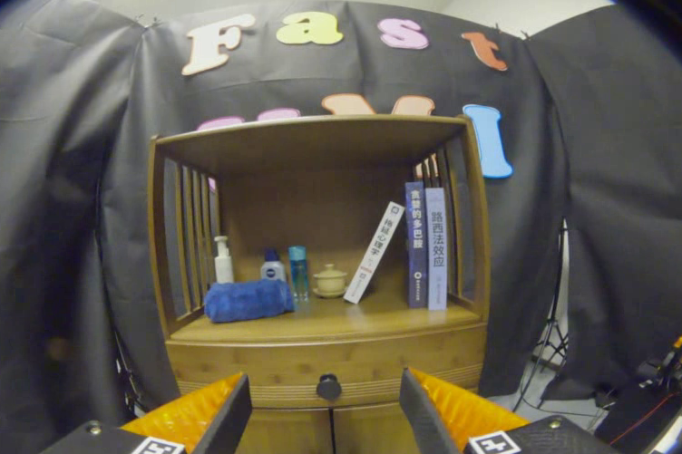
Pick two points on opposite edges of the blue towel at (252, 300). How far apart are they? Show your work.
Physical span ~ 17.0 cm
Endpoints: (204, 304), (291, 297)
Span in pixels = sqrt((291 - 204)**2 + (304 - 297)**2) = 87 px
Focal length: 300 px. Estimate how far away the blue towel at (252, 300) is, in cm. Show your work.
Distance = focal length * physical span / span in pixels = 300 * 17.0 / 87 = 58.6 cm
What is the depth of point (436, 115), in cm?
79.0
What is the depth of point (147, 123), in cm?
71.4
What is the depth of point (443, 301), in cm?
52.1
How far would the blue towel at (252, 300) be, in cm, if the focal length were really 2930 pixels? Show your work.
Distance = focal length * physical span / span in pixels = 2930 * 17.0 / 87 = 572.5 cm
